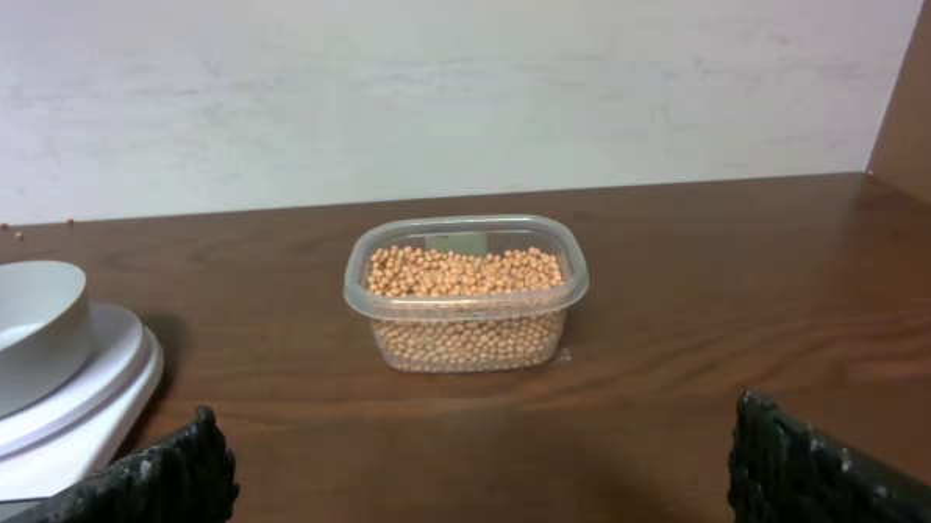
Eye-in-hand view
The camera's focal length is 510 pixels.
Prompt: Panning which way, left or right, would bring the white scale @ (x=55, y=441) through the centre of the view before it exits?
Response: Left.

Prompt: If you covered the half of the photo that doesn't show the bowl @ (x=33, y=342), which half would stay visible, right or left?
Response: Left.

